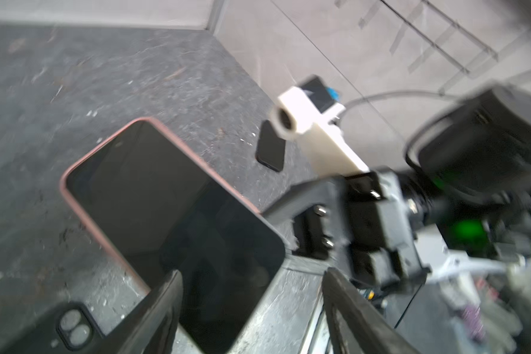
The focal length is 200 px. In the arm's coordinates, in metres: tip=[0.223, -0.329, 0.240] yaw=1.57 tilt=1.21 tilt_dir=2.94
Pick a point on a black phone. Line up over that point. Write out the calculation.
Black phone: at (149, 198)
Spot straight below the gripper: (230, 293)
Gap right in the image ≈ -0.056 m
Gap up in the image ≈ 0.050 m
Image right, in the arm's axes = (cos(yaw), sin(yaw)) = (cos(1.57), sin(1.57)) = (0.001, 1.000)
Image up, in the arm's axes = (-sin(yaw), cos(yaw)) = (-1.000, 0.001)
Move = gap right × image right + gap up × image up = -0.056 × (0.001, 1.000) + 0.050 × (-1.000, 0.001) = (-0.050, -0.056) m
Goal = tip + move = (0.223, -0.329) + (-0.050, -0.056) = (0.173, -0.385) m
Length of the move = √((-0.050)² + (-0.056)²) = 0.075 m
Lined up to begin with (within 0.02 m)? 0.075 ≥ 0.02, so no
